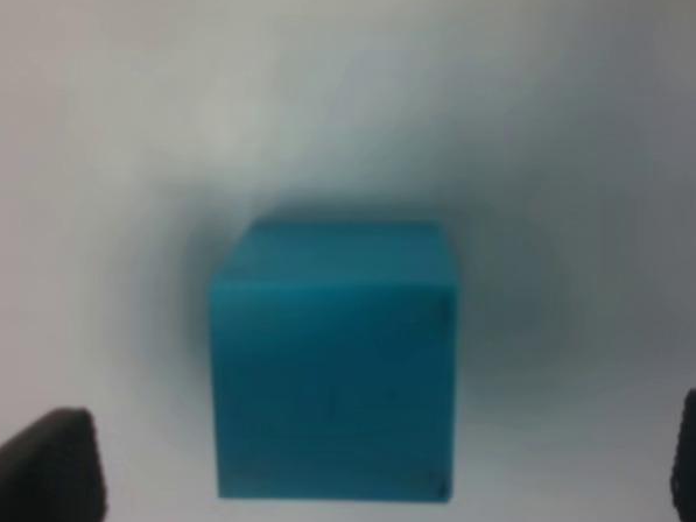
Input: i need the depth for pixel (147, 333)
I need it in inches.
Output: Maybe 6.0 inches.
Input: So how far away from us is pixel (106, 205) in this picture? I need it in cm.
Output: About 14.5 centimetres.
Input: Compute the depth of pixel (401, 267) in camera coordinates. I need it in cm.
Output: About 11.8 centimetres.
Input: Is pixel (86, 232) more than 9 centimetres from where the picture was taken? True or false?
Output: True
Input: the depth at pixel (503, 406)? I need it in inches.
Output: Close to 6.0 inches.
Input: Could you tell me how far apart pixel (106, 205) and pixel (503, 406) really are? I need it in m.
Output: About 0.093 metres.
